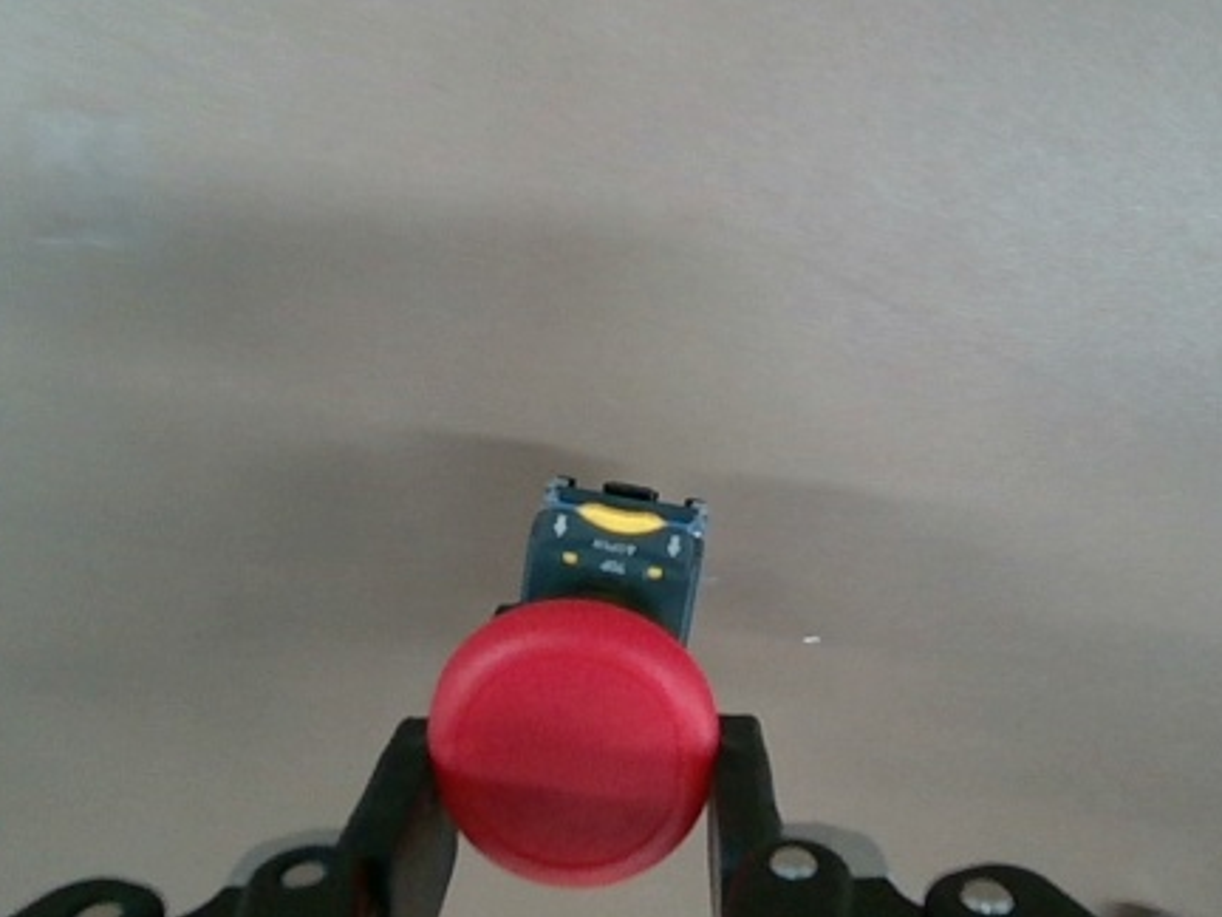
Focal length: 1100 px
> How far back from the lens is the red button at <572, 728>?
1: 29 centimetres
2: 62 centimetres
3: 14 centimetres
3: 14 centimetres
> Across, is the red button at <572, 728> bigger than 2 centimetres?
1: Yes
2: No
1: Yes
